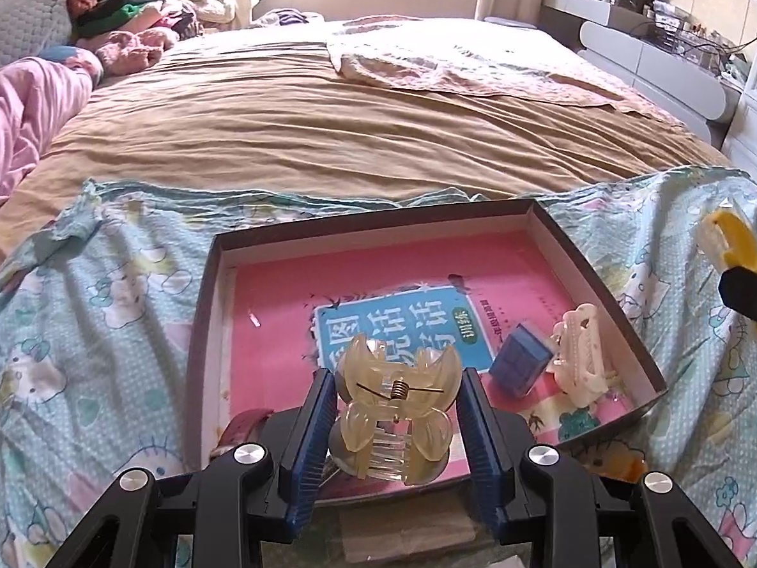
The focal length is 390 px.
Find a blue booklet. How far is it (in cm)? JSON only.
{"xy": [395, 327], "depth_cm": 29.1}
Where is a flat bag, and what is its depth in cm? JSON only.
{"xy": [408, 531], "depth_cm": 18.0}
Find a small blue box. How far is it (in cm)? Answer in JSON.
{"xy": [517, 368], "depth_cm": 24.1}
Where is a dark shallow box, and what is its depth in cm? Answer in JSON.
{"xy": [204, 321], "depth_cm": 25.8}
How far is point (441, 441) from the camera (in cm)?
10.2
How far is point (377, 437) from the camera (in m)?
0.101
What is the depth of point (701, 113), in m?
1.133
